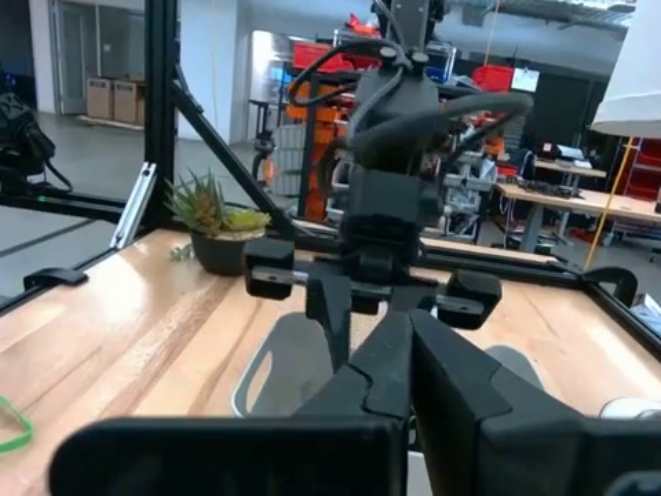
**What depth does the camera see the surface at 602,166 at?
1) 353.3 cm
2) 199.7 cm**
1

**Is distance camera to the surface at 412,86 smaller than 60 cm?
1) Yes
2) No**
1

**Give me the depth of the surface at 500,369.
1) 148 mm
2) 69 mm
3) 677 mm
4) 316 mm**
2

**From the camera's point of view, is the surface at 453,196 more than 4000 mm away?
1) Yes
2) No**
2

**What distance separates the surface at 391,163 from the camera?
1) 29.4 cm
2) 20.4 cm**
1

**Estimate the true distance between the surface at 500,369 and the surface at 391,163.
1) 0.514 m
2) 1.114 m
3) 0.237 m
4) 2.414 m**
3

